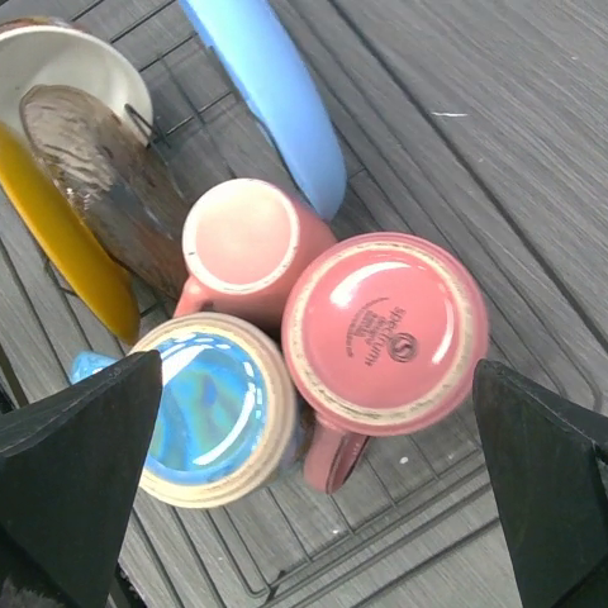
Question: The salmon mug seen at (385, 317) to the light blue plate seen at (307, 148), how far?
1. 8.3 cm
2. 4.8 cm
Answer: 1. 8.3 cm

Question: What's the grasp width for the salmon mug seen at (385, 317)?
1. 1.9 cm
2. 8.4 cm
3. 4.0 cm
4. 17.8 cm
Answer: 2. 8.4 cm

Question: For the yellow plate seen at (94, 275) and the dish rack seen at (274, 550), which is farther from the camera?
1. the yellow plate
2. the dish rack
Answer: 2. the dish rack

